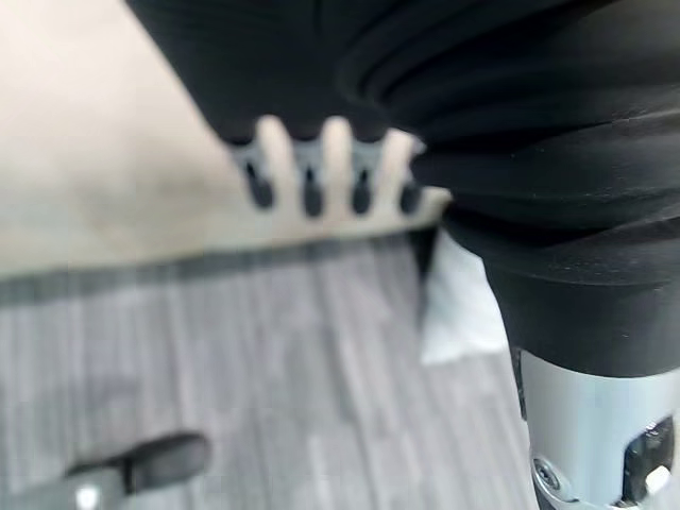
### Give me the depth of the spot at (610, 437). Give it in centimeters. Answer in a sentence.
From where the picture was taken, the spot at (610, 437) is about 9.9 centimeters away.

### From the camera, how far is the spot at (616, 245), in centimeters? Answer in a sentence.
From the viewpoint of this photo, the spot at (616, 245) is 6.7 centimeters away.

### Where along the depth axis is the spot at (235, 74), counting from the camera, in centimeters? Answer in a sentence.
From the lens, the spot at (235, 74) is about 8.8 centimeters away.

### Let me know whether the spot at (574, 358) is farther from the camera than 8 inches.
Nope.

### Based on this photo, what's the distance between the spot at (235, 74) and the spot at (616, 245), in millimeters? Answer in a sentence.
distance from the spot at (235, 74) to the spot at (616, 245) is roughly 98 millimeters

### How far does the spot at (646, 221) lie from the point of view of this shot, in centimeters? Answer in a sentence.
The range from the camera to the spot at (646, 221) is 6.6 centimeters.

